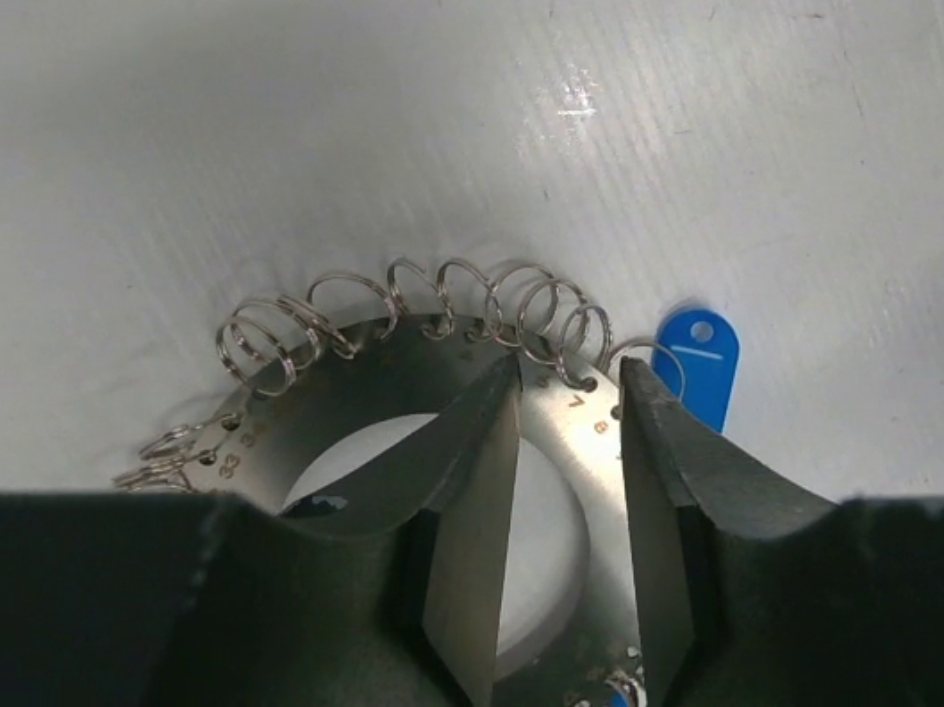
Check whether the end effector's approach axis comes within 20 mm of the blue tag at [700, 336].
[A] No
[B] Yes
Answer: [A] No
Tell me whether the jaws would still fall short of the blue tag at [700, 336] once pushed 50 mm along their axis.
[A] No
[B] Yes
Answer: [A] No
